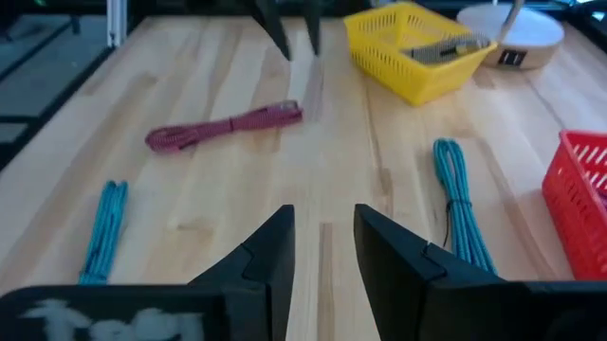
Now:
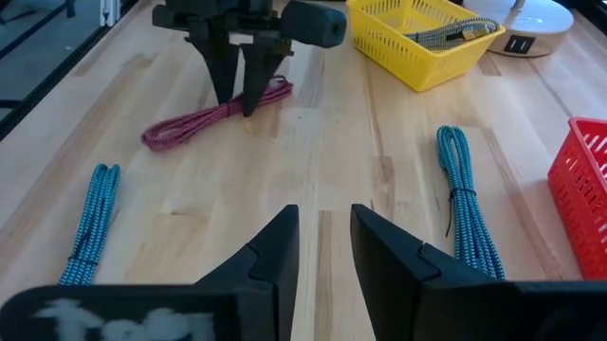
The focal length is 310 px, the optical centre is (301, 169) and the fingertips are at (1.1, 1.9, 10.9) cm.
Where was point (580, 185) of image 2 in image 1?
[572, 194]
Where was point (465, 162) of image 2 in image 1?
[461, 174]
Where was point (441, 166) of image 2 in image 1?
[438, 178]
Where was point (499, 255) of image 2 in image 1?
[495, 265]
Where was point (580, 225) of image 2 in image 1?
[573, 234]
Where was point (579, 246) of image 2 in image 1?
[573, 255]
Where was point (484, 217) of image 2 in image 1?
[480, 228]
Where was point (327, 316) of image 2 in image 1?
[330, 326]
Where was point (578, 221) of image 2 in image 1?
[570, 230]
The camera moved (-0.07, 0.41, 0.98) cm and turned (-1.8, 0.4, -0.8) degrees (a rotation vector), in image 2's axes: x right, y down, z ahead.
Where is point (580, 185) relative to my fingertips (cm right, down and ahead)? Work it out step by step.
In image 1: (572, 194)
Lens distortion: small
Corrected for the turn = (572, 194) rotated by (1.8, -0.4, 0.8) degrees = (567, 188)
Parallax in x = 567 - 580 = -13 px
Pixels from centre = 567 - 301 = 266 px
Depth = (focal length * move right - pixels from centre * move ahead) / parallax = (310 * (-0.07) - 266 * 0.98) / (-13) = (-21.7 - 260.68) / (-13) = -282.38 / (-13) = 21.7 cm
Right of the camera ≈ 19.9 cm
Down from the camera ≈ 1.1 cm
From the fingertips = (right, down, depth) - fingertips = (19.9, 1.1, 21.7) - (1.1, 1.9, 10.9) = (18.8, -0.8, 10.8) cm
Would the fingertips close on that exact spot? no
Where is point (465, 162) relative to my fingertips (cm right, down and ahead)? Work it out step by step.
In image 1: (461, 174)
Lens distortion: small
Corrected for the turn = (461, 174) rotated by (1.8, -0.4, 0.8) degrees = (458, 166)
Parallax in x = 458 - 465 = -7 px, too small to triangulate
Estimated depth ≈ 26.9 cm
Right of the camera ≈ 14.4 cm
Down from the camera ≈ -0.6 cm
From the fingertips = (right, down, depth) - fingertips = (14.4, -0.6, 26.9) - (1.1, 1.9, 10.9) = (13.3, -2.5, 16.0) cm
Would the fingertips close on that exact spot? no
